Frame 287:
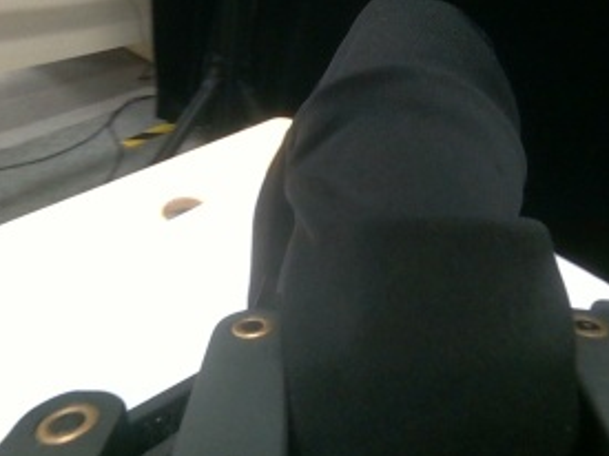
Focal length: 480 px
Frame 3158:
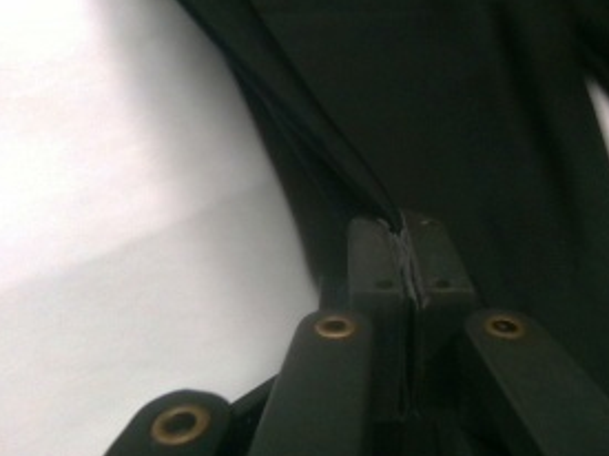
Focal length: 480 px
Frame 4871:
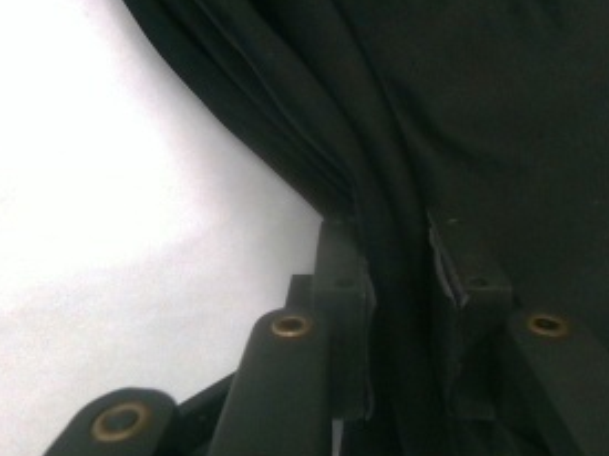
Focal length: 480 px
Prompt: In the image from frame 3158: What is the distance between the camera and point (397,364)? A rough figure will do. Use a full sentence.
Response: The camera is separated from point (397,364) by 79 mm.

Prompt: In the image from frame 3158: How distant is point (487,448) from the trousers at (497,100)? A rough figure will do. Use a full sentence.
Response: Measured point to point, the trousers at (497,100) and point (487,448) are 161 mm apart.

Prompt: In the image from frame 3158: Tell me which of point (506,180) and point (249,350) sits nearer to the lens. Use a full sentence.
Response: Weighing point (506,180) against point (249,350) for camera distance, the nearer is point (249,350).

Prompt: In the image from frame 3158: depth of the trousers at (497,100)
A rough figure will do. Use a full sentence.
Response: The z-distance from the camera to the trousers at (497,100) is 193 mm.

